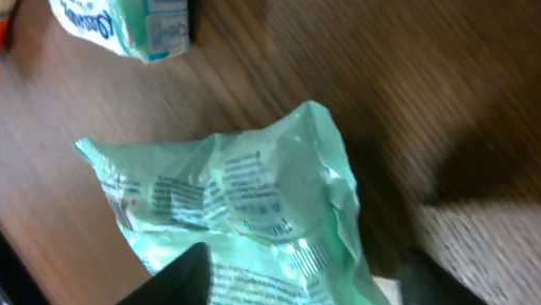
- The pale green printed packet @ column 245, row 212: which way does the small teal pack @ column 119, row 1 have to move to get there, right or left?
= right
- Up or down: where is the small teal pack @ column 119, row 1 in the image relative to the pale green printed packet @ column 245, row 212?
= up
- do the fingertips overshoot the small teal pack @ column 119, row 1 when the gripper goes 0.02 metres forward?
= No
